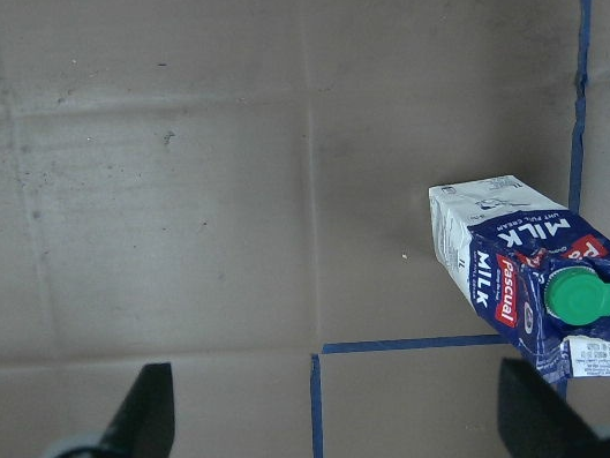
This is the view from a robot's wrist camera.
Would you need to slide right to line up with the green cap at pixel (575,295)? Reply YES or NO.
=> YES
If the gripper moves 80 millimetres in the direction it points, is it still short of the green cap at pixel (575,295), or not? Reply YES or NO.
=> YES
